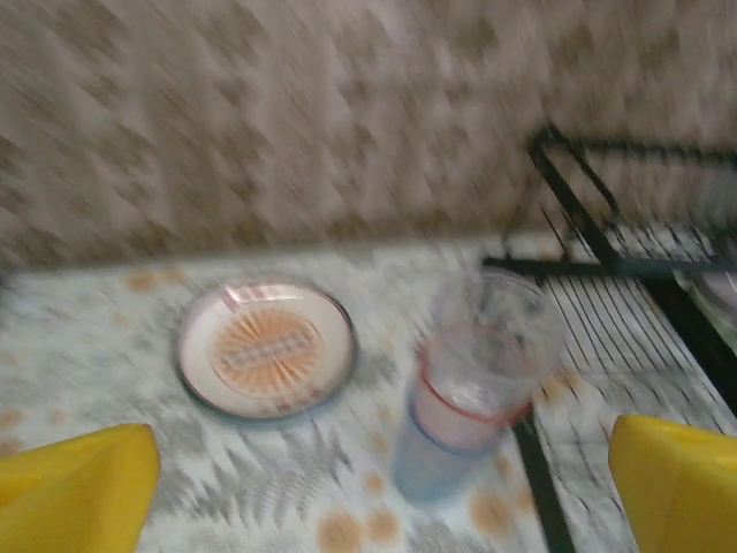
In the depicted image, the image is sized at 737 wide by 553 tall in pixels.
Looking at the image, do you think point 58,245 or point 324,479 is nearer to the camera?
point 324,479

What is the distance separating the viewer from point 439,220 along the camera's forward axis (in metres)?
0.734

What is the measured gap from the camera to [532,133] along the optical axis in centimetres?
66.0

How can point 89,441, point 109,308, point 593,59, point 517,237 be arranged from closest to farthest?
point 89,441 → point 109,308 → point 593,59 → point 517,237

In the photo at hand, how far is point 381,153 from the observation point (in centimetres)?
62.5

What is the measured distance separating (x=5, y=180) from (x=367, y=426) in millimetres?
516

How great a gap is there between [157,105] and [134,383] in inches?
12.42

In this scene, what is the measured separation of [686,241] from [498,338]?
723mm

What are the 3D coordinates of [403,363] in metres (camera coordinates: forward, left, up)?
(0.548, -0.038, -0.105)

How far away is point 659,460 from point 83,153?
0.627 metres

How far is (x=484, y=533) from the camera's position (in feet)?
1.371

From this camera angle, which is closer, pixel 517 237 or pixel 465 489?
pixel 465 489

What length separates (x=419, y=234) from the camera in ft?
2.451

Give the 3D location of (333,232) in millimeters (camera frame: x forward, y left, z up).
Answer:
(700, 61, 70)

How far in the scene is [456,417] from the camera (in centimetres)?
30.0

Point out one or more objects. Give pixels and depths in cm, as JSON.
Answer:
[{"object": "plate", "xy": [267, 349], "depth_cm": 51.5}]

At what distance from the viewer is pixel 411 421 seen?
348 mm

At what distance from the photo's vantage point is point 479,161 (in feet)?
2.211
